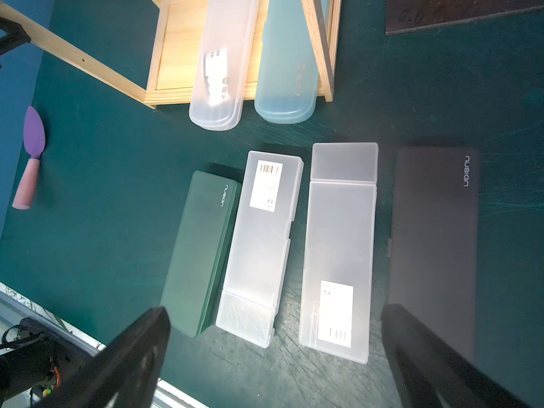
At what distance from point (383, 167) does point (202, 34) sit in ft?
0.979

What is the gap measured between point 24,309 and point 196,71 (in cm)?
55.4

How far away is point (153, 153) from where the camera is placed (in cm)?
38.2

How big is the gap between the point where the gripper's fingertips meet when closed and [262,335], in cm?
19.8

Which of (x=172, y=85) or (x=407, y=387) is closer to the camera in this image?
(x=407, y=387)

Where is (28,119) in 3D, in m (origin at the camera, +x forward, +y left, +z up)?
(0.511, 0.562, 0.181)

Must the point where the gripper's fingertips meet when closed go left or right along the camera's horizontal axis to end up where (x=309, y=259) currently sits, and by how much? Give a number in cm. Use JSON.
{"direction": "right", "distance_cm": 4.3}

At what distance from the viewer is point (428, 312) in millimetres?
224

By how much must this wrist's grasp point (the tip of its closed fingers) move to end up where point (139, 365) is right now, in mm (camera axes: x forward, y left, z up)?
(-16, 45, -5)

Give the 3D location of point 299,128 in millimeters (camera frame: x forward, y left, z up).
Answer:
(303, -36, 95)

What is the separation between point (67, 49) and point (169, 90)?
12.6cm

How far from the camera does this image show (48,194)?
18.43 inches

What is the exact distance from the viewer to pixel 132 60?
420 millimetres

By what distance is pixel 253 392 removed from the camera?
11.51 inches

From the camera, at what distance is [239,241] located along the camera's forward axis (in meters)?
0.294

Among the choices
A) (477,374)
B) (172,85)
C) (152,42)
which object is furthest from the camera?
(152,42)

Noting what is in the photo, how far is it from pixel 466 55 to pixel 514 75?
4.8 centimetres

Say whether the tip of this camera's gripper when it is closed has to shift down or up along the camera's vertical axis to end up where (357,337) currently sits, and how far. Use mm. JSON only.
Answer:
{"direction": "down", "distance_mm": 79}

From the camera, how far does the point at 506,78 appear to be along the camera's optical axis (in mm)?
233

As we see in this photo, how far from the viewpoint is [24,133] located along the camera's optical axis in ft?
1.676

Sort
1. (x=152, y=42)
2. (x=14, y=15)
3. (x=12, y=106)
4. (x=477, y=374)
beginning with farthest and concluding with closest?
(x=12, y=106), (x=152, y=42), (x=14, y=15), (x=477, y=374)

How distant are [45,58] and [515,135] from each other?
34.27 inches

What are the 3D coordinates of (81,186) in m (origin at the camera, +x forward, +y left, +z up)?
(0.435, 0.368, 0.031)

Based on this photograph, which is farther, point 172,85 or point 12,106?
point 12,106

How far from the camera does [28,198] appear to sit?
1.500 ft

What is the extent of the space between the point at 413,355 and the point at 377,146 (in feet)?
0.694

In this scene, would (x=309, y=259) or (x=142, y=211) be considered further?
(x=142, y=211)
